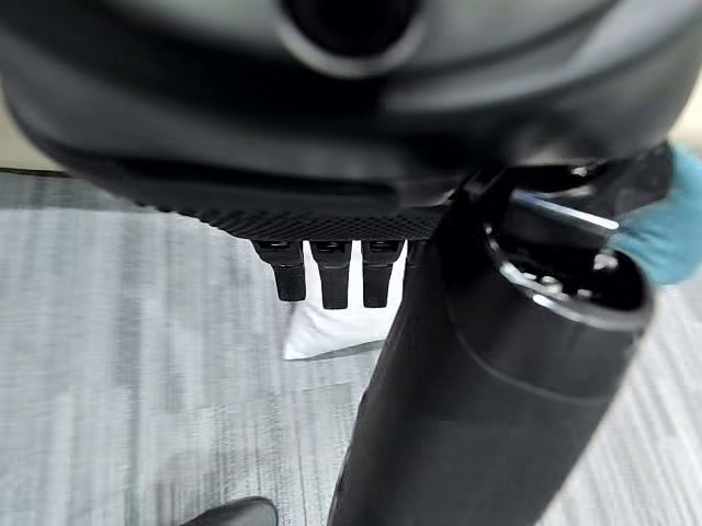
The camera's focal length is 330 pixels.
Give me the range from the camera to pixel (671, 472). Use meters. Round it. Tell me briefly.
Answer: 0.84 meters or so.
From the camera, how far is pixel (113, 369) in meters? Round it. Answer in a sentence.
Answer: Its depth is about 0.53 meters.
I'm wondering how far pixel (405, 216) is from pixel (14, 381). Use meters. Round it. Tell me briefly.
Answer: Somewhere around 0.71 meters.
